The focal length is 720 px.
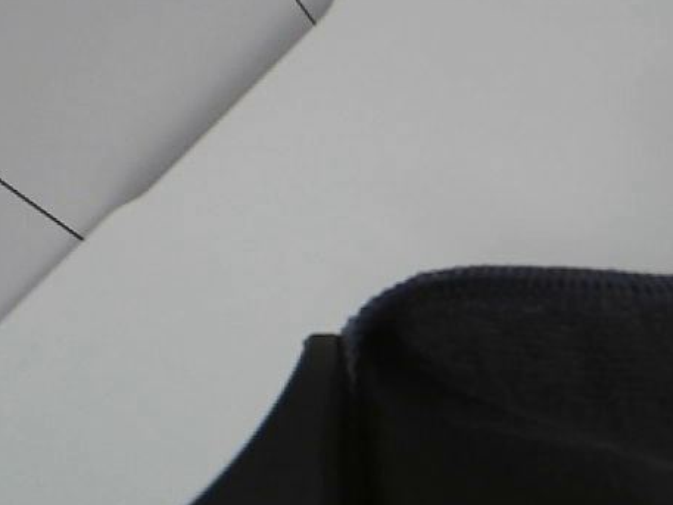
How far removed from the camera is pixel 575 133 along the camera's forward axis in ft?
1.863

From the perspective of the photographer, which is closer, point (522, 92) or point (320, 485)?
point (320, 485)

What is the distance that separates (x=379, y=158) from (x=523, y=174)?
153 mm

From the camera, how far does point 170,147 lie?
880 mm

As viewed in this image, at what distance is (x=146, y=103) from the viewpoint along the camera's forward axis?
83.7 cm

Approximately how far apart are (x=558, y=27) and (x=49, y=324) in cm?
62.0

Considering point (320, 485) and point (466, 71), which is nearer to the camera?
point (320, 485)

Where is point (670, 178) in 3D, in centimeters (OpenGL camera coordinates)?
(23.2, 5.1, -50.2)

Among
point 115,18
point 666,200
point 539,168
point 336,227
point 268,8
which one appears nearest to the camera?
point 666,200

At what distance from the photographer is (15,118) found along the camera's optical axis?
0.763m

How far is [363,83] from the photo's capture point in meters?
0.753

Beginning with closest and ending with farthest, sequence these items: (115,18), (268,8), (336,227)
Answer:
(336,227), (115,18), (268,8)

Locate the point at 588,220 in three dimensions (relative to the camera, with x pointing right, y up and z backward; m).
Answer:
(0.180, 0.023, -0.520)

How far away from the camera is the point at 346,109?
74.4cm

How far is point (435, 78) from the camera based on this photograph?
0.695m

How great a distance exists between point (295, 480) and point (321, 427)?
1.2 cm

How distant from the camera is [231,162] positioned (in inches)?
31.78

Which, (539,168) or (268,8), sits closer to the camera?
(539,168)

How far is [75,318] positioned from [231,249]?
0.210 meters

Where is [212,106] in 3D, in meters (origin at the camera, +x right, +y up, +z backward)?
(-0.152, 0.179, -0.884)

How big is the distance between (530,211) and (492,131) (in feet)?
0.322

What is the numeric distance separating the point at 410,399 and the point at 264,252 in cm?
60.3

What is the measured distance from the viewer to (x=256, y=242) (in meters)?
0.709
